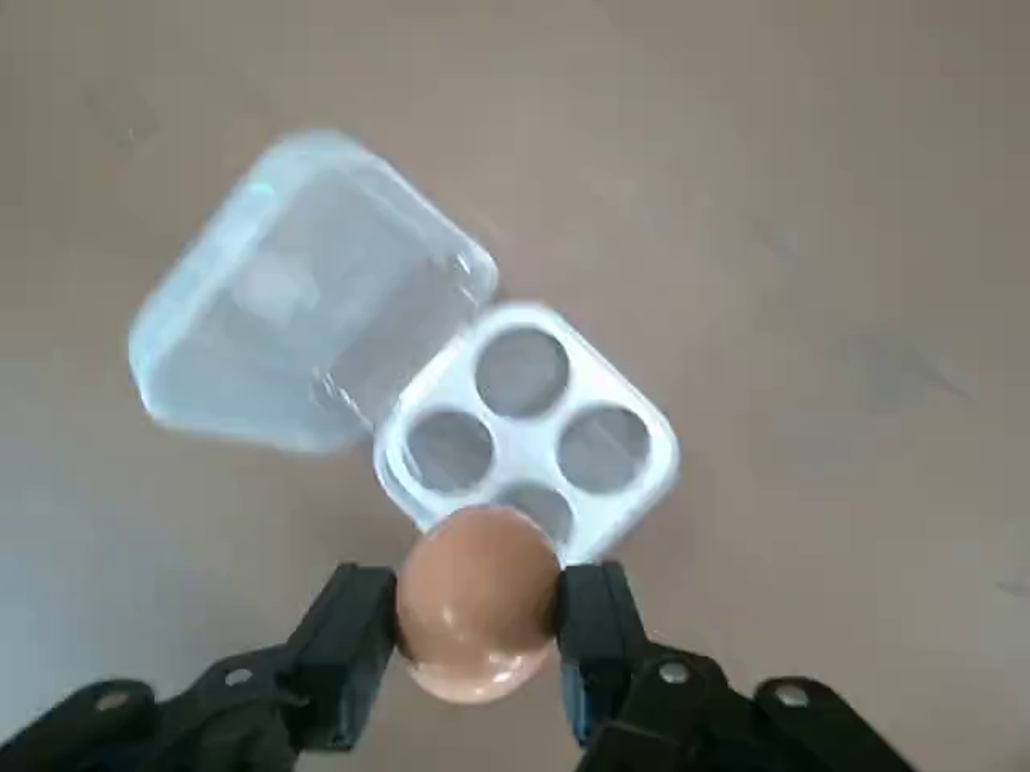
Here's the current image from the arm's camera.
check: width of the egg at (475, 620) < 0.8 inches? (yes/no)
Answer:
no
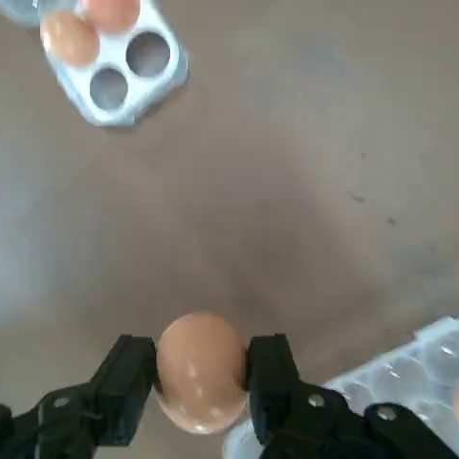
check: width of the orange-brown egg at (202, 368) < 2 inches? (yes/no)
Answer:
yes
